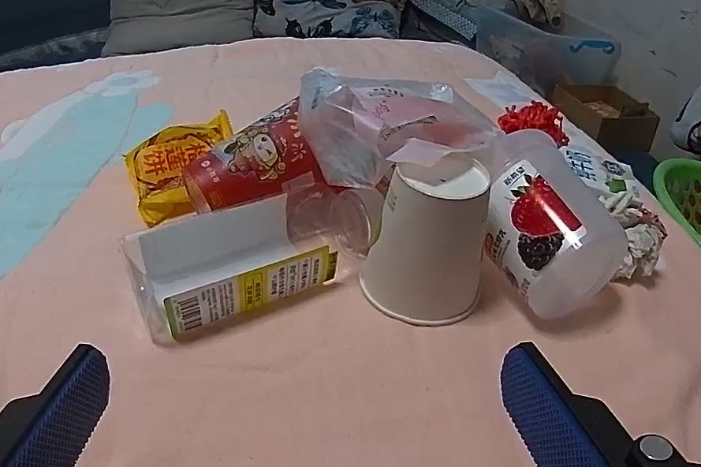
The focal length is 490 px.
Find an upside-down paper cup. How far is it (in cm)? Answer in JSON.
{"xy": [427, 244], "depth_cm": 24.4}
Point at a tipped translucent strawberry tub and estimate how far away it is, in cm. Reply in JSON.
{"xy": [551, 237], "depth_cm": 23.7}
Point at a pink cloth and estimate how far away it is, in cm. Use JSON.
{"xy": [222, 432], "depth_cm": 21.3}
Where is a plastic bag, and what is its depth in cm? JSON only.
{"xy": [381, 128], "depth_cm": 25.3}
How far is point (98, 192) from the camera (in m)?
0.383
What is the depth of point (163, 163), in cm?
35.6
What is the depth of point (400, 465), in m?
0.198
